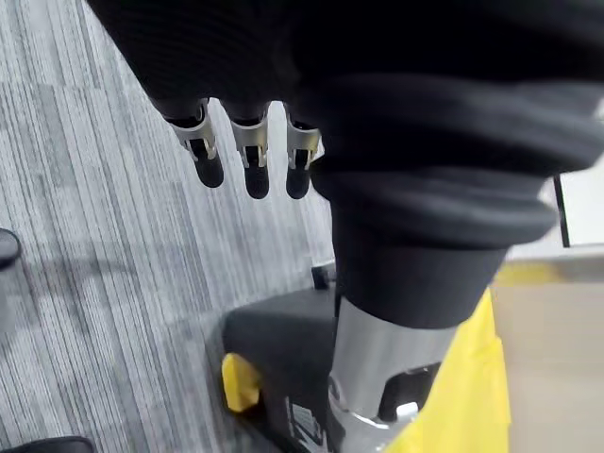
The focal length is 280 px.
1. How far away does pixel 586,353 sit from the point where this was shot in inches? Use a full sentence.
The depth of pixel 586,353 is 15.5 inches.
2. How far off is pixel 195,212 from whoever took this picture in inches? Use a full sentence.
In this image, the depth of pixel 195,212 is roughly 23.4 inches.
3. How far into the scene is pixel 558,384, counting from the camera in inches? Use a full sentence.
Pixel 558,384 is at a depth of 16.8 inches.
4. What is the distance between the camera and pixel 358,313 in inches? Use a full sentence.
From where the picture was taken, pixel 358,313 is about 3.5 inches away.
